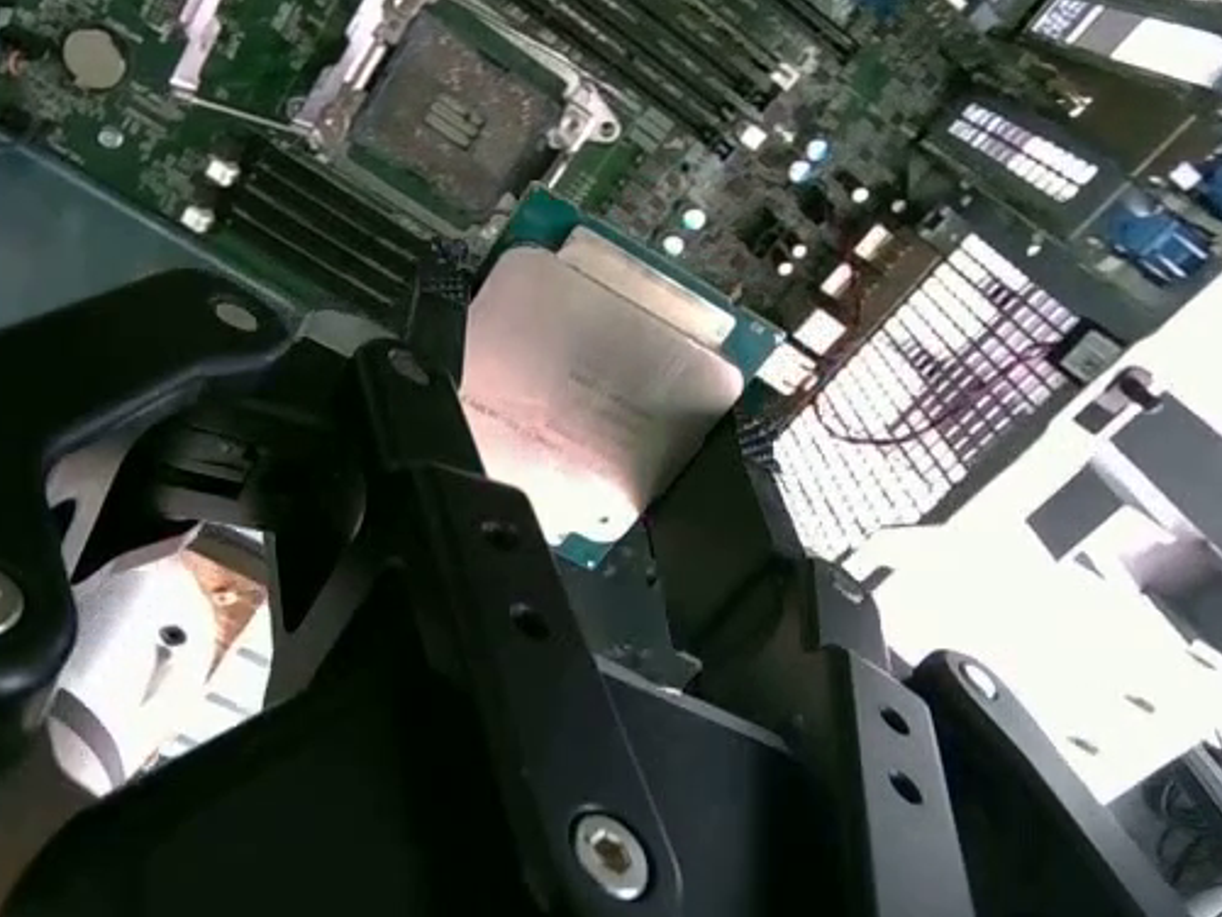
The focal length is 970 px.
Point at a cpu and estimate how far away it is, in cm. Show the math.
Position in the image: (596, 381)
Opposite edges: (475, 295), (684, 464)
Span in pixels = √((684 − 475)² + (464 − 295)²) = 269 px
Actual span ≈ 4.2 cm
Distance from the camera = focal length × actual span ÷ span in pixels = 970 × 4.2 ÷ 269 = 15.1 cm
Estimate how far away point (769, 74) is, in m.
0.33
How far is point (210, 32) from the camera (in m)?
0.28
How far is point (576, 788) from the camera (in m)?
0.07
